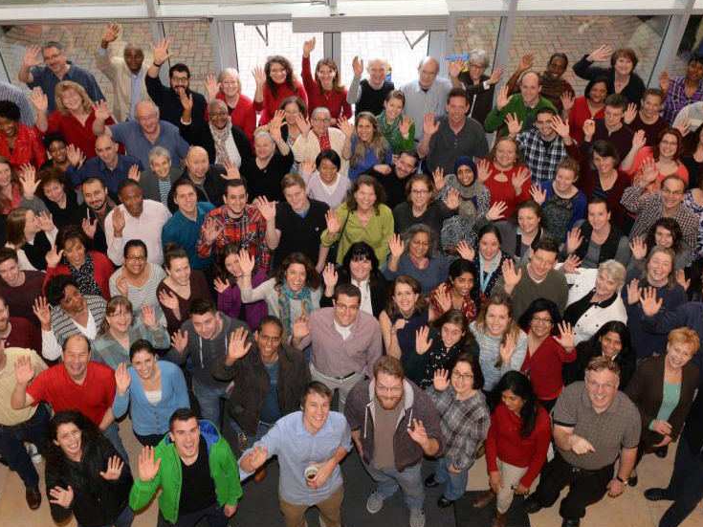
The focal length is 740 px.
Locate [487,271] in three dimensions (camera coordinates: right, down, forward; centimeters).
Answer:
(105, 6, 575)

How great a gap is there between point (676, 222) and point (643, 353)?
110cm

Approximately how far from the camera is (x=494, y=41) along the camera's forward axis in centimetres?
859

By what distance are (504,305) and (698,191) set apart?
2587 mm

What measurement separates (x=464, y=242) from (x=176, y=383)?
2.53m

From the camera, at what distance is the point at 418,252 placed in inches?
223

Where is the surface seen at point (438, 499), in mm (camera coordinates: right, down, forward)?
(681, 1857, 5848)

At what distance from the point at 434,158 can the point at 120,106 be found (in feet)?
11.3

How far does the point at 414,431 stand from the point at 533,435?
2.59 ft

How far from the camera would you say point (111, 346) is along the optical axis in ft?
17.1

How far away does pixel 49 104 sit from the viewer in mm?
7794

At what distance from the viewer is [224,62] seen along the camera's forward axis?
28.0ft

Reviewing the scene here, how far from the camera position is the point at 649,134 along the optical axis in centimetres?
736

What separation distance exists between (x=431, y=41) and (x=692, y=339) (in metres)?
4.95

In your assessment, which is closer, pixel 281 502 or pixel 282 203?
pixel 281 502

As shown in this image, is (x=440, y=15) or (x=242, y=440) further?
(x=440, y=15)

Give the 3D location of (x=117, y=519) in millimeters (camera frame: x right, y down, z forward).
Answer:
(-1655, 1809, 5166)

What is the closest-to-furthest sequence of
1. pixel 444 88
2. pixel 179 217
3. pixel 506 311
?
1. pixel 506 311
2. pixel 179 217
3. pixel 444 88

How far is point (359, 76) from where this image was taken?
7756mm

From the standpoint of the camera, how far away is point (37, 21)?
319 inches

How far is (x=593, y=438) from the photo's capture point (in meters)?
4.91

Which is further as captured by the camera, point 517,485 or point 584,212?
point 584,212

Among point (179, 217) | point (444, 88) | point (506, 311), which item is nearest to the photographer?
point (506, 311)
